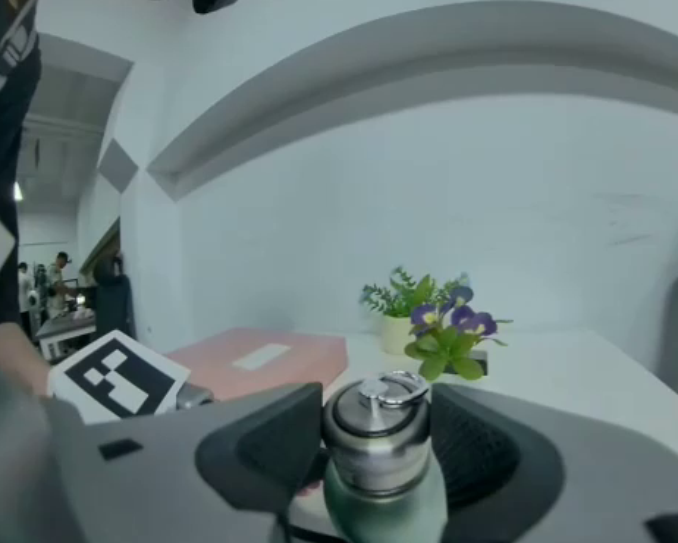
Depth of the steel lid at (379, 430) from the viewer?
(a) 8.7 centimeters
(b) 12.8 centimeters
a
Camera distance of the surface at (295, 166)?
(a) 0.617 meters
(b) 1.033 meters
a
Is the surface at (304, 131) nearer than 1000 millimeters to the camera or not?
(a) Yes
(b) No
a
